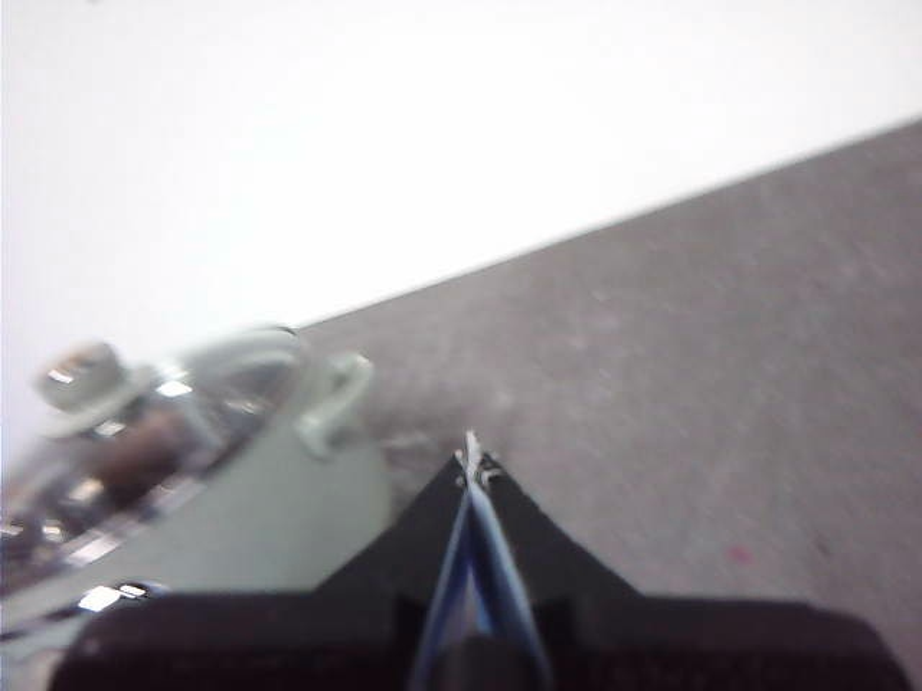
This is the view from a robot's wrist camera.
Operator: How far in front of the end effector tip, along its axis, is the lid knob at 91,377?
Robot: Approximately 22.2 centimetres.
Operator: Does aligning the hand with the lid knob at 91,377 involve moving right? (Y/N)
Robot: N
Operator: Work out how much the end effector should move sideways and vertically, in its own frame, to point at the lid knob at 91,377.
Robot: Left by 21.5 centimetres, then down by 7.9 centimetres.
